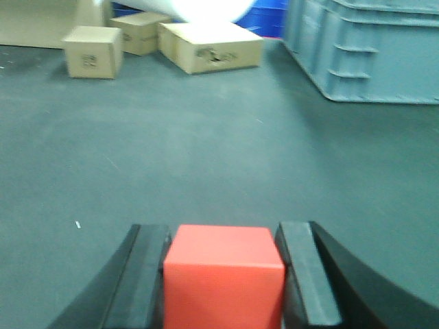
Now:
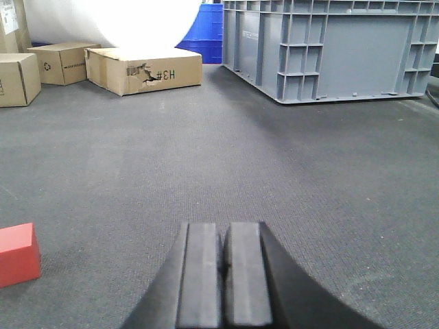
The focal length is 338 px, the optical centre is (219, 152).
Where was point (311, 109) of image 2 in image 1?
[356, 109]
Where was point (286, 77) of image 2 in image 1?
[336, 76]
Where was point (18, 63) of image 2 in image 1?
[110, 44]
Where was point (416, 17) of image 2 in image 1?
out of view
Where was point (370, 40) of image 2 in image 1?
[425, 49]
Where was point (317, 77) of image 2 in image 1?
[367, 79]
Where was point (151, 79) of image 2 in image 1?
[215, 60]
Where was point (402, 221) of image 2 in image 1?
[401, 233]
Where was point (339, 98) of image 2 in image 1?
[387, 100]
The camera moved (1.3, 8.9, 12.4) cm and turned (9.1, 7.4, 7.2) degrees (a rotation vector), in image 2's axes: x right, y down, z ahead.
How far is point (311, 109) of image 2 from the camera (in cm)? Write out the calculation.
In image 1: (356, 109)
Lens distortion: small
Corrected for the turn = (356, 109) rotated by (-9.1, -7.4, -7.2) degrees = (304, 150)
Parallax in y = 150 - 109 = 41 px
Pixels from centre = 150 - 152 = -2 px
Depth = (focal length · move down - pixels from centre · move ahead) / parallax = (338 · 8.9 - (-2) · 12.4) / 41 = (3008.2 - (-24.8)) / 41 = 3033 / 41 = 74.0 cm
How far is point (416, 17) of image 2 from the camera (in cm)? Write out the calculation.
In image 1: out of view, so can't triangulate
Depth by eye ≈ 73.7 cm
